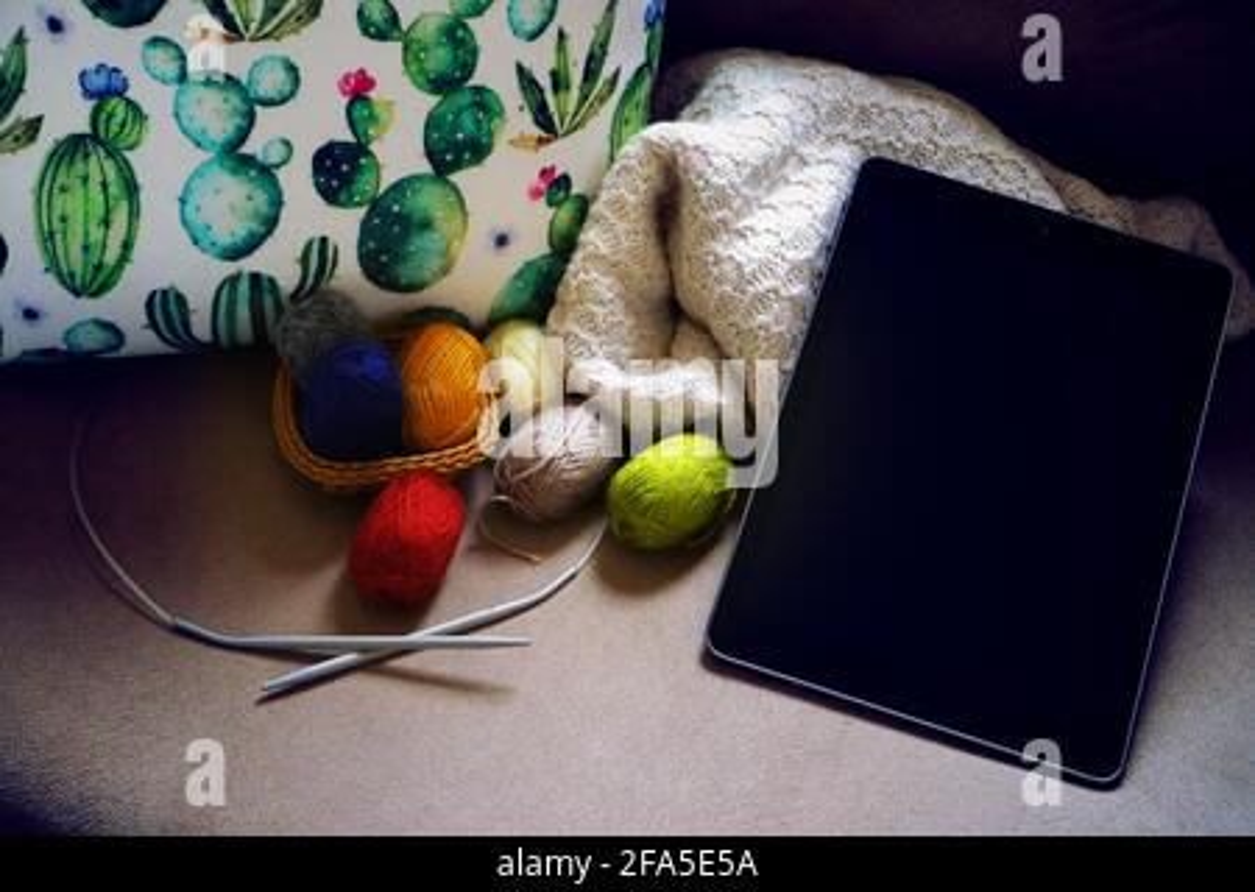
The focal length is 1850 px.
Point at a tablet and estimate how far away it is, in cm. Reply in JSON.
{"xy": [977, 472], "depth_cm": 85.8}
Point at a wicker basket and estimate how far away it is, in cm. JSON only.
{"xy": [366, 469], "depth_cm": 84.9}
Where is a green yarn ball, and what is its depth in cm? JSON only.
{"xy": [670, 494], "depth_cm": 84.0}
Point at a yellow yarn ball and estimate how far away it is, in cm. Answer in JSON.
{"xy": [442, 386], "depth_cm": 85.3}
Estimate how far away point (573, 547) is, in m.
0.870
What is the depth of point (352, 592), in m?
0.842
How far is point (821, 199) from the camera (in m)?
0.890
